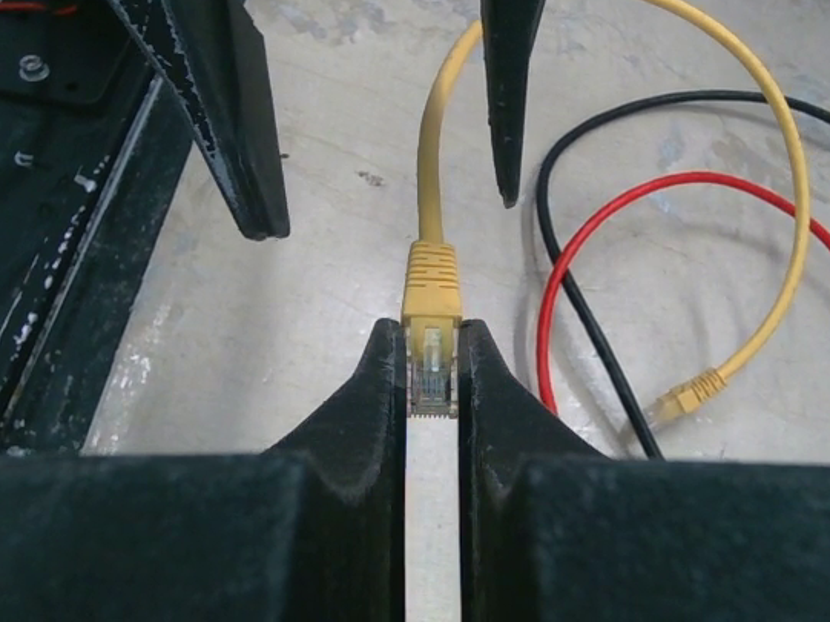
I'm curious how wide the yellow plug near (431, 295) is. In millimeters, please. Close to 11mm.
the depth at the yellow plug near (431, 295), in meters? That's 0.146m.
